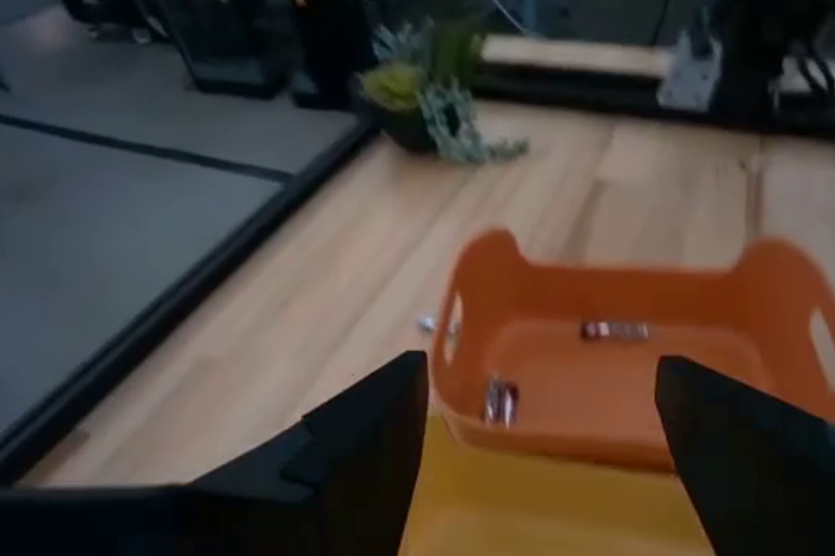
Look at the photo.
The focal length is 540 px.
jaw tips to the orange tray at column 730, row 318 forward along the approach axis (cm)	22.5
tool-frame up/down offset to the yellow tray at column 515, row 515 (cm; positive means down)	15.7
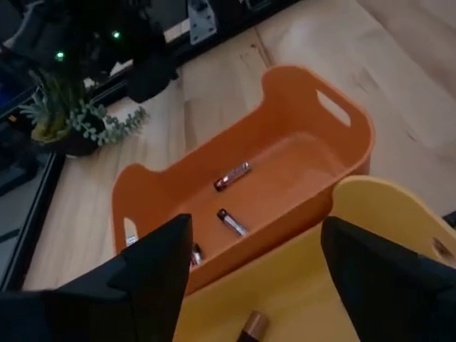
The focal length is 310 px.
jaw tips to the orange tray at column 303, row 150 forward along the approach axis (cm)	20.0
tool-frame up/down offset to the yellow tray at column 281, row 286 (cm; count down as positive)	10.2
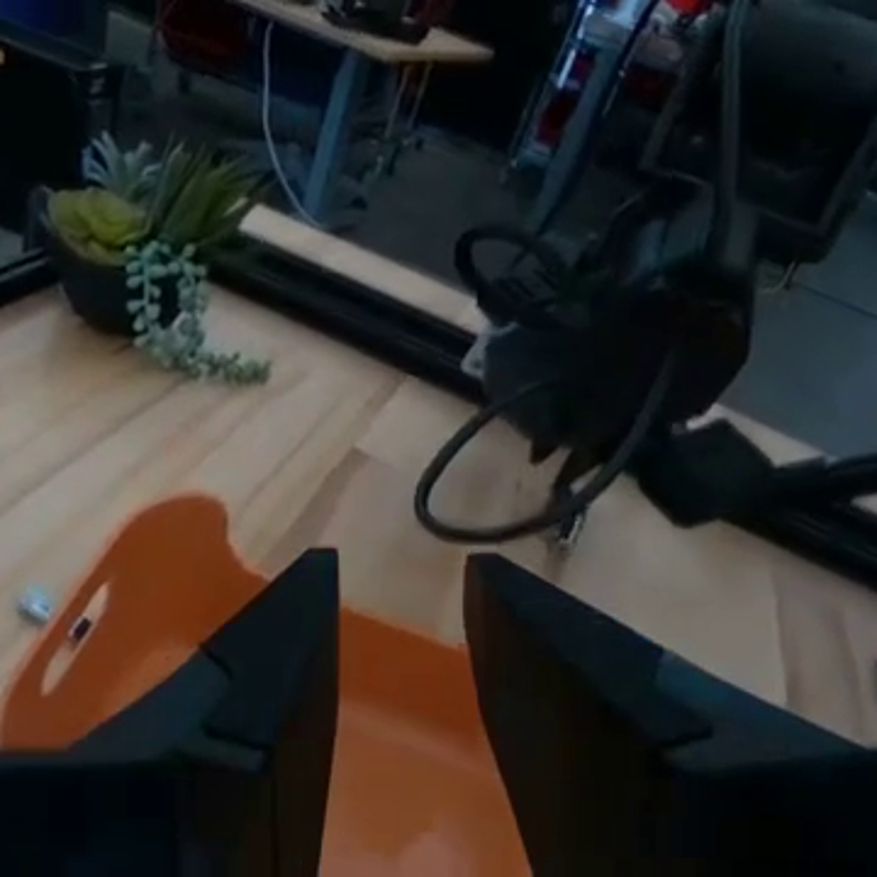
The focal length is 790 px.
jaw tips to the orange tray at column 422, row 819 forward along the approach axis (cm)	14.4
tool-frame up/down offset to the orange tray at column 422, row 819 (cm; count down as positive)	18.8
